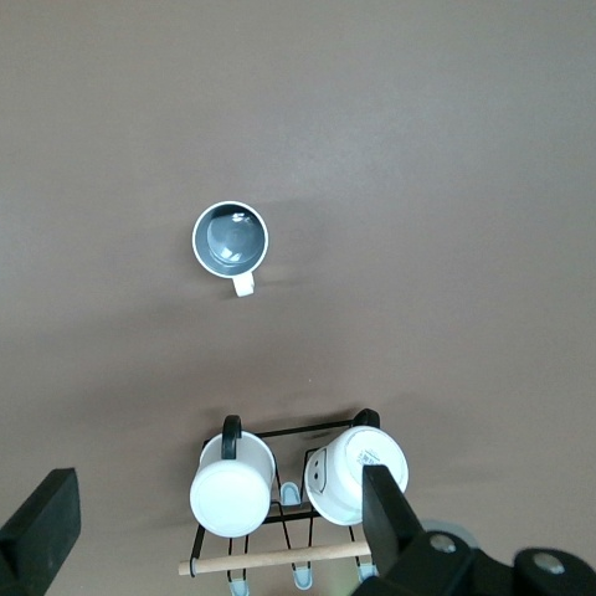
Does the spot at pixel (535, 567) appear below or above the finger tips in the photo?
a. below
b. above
a

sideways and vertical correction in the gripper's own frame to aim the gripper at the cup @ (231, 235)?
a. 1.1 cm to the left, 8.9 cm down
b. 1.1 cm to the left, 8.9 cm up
b

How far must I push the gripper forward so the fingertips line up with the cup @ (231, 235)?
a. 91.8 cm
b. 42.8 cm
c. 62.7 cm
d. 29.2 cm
b

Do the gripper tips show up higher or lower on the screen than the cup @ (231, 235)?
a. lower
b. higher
a

